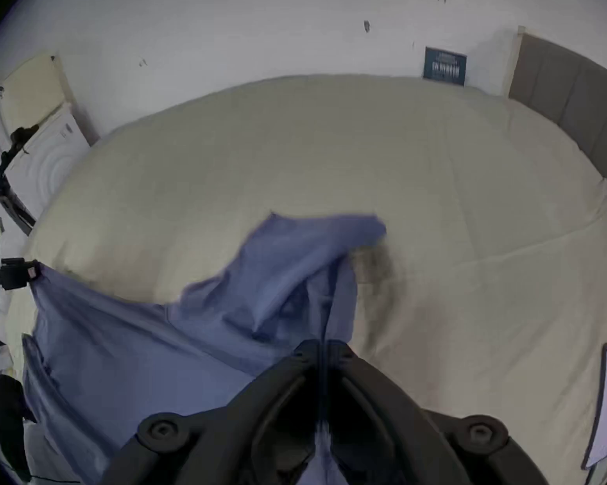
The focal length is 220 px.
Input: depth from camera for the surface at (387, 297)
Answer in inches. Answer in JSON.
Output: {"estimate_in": 6.7}
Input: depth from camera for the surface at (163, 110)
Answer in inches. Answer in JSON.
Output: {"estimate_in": 27.5}
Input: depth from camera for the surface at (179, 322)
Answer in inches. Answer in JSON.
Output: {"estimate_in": 6.9}
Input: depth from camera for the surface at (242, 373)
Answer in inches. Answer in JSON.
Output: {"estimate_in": 5.9}
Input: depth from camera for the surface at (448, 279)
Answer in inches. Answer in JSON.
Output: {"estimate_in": 6.6}
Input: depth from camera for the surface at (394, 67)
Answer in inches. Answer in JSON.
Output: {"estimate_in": 24.4}
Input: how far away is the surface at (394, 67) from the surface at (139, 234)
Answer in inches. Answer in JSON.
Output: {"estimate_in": 36.6}
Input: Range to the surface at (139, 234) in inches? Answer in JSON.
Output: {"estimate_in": 10.1}
